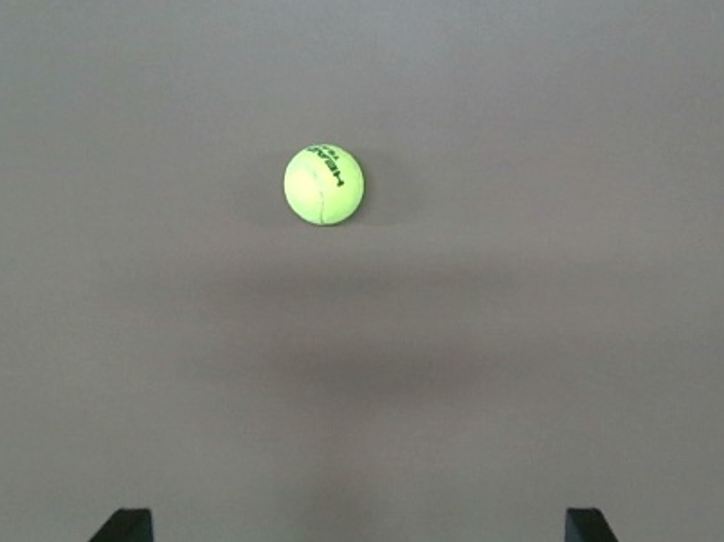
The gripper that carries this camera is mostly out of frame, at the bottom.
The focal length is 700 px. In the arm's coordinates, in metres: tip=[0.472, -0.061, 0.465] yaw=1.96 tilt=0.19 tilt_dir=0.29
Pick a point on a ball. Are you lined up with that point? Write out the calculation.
Ball: at (321, 177)
Where the gripper would land: (402, 181)
Offset right in the picture ≈ -0.064 m
Offset up in the picture ≈ 0.013 m
Picture right, in the arm's axes = (cos(yaw), sin(yaw)) = (cos(1.96), sin(1.96)) = (-0.379, 0.925)
Picture up, in the arm's axes = (-sin(yaw), cos(yaw)) = (-0.925, -0.379)
Move = offset right × picture right + offset up × picture up = -0.064 × (-0.379, 0.925) + 0.013 × (-0.925, -0.379) = (0.012, -0.064) m
Goal = tip + move = (0.472, -0.061) + (0.012, -0.064) = (0.484, -0.125) m
Distance to move = √(0.012² + (-0.064)²) = 0.065 m
Lined up (within 0.02 m)? 0.065 ≥ 0.02, so no
